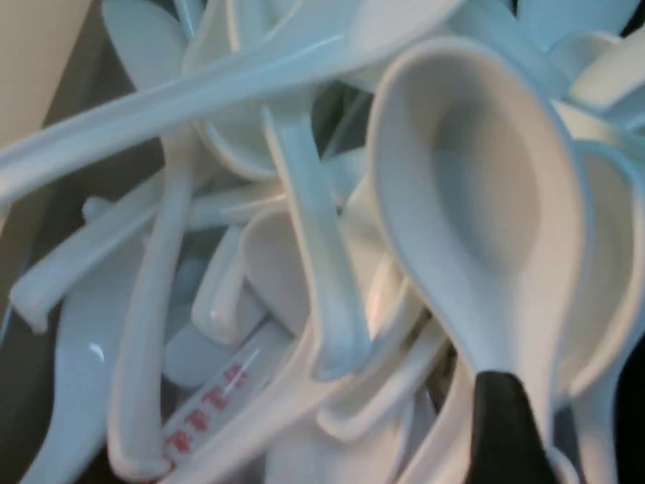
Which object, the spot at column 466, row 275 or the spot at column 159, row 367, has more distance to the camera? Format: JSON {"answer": "spot at column 159, row 367"}
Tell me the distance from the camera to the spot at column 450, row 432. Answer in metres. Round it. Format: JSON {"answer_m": 0.16}
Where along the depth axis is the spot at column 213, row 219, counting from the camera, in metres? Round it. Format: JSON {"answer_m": 0.20}
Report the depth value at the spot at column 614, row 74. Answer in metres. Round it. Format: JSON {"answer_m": 0.15}
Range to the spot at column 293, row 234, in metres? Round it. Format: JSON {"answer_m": 0.19}
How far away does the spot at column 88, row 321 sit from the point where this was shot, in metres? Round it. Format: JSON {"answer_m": 0.21}
